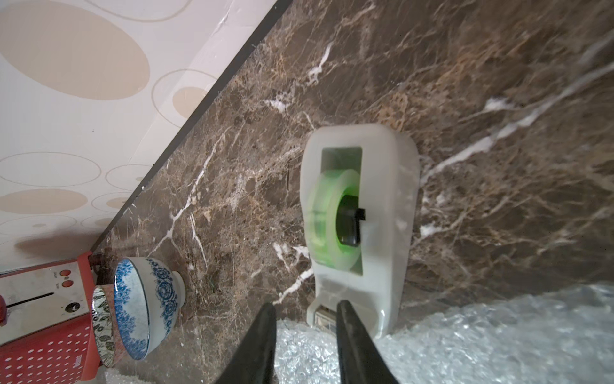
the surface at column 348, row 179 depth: 4.2 inches.
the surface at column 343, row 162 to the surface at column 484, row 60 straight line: 3.6 inches.
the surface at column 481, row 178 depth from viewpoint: 4.6 inches.
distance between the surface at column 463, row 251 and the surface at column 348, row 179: 3.1 inches.
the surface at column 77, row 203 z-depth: 16.6 inches.
